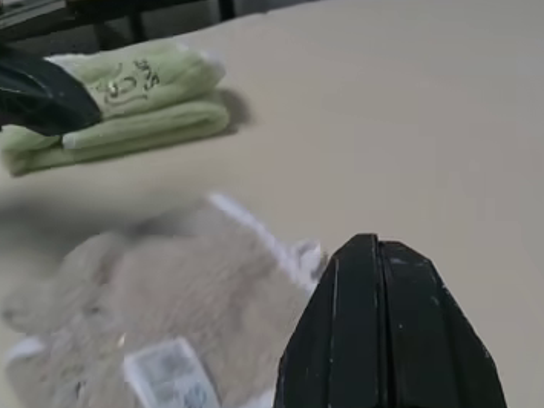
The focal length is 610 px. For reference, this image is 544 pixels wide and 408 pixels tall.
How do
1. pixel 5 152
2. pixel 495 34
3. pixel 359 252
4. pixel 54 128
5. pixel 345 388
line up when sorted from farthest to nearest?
pixel 495 34 > pixel 5 152 > pixel 54 128 > pixel 359 252 > pixel 345 388

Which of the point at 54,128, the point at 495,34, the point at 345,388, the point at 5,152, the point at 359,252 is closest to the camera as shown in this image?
the point at 345,388

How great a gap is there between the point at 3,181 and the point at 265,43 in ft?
1.13

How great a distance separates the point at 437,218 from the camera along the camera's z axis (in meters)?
0.35

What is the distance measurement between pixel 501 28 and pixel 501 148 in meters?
0.31

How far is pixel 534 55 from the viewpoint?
0.58 meters

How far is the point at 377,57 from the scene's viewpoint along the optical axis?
0.61 meters

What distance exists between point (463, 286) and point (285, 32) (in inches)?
19.25

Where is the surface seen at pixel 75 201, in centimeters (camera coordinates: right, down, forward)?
(-13.2, -0.1, 41.6)

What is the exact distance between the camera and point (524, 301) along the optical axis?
287mm

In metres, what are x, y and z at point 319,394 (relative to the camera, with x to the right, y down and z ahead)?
(0.007, 0.026, 0.081)

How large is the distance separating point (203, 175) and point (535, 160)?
0.762 ft

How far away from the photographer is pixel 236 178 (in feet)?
1.38

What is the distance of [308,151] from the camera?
1.467 ft

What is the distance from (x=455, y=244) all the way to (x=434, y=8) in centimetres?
52.1

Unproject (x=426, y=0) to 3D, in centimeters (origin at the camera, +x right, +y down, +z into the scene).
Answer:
(20.9, -27.3, 79.7)

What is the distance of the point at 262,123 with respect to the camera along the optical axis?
0.50 metres

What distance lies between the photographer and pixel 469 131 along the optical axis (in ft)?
1.48

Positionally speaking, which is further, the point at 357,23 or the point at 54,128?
the point at 357,23

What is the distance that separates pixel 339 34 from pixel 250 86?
17.8 centimetres

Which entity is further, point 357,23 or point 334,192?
point 357,23

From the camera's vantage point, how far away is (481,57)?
58.9cm

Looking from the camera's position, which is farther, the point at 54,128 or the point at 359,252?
the point at 54,128
